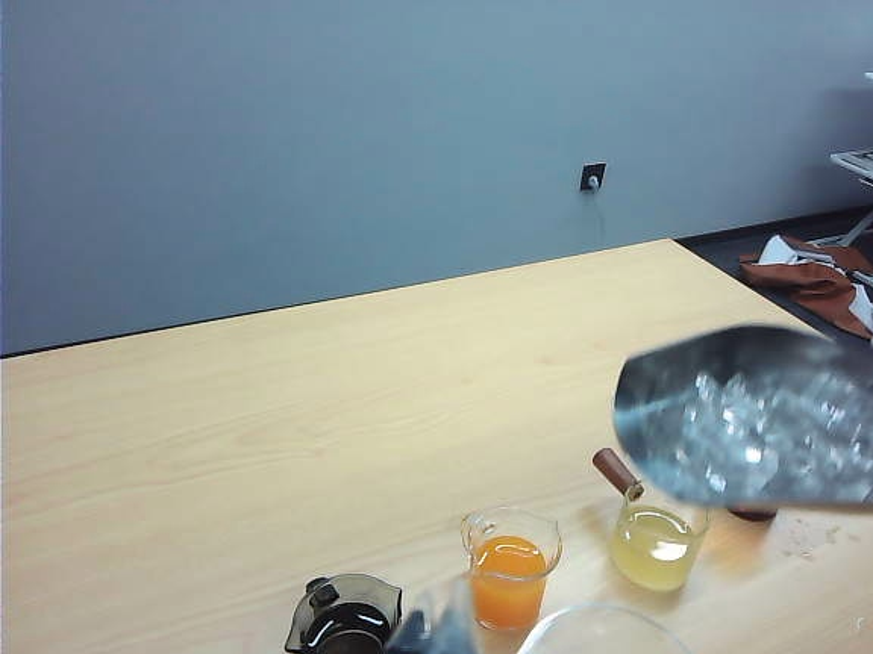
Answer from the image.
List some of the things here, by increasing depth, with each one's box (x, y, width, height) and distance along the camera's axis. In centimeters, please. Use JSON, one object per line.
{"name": "glass cup with orange juice", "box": [461, 507, 101, 123], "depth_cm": 45.6}
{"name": "glass cup with yellow liquid", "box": [594, 450, 115, 142], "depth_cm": 49.1}
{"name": "brown wooden handle", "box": [593, 448, 47, 46], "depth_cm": 53.5}
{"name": "black power outlet", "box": [579, 162, 27, 29], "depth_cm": 236.8}

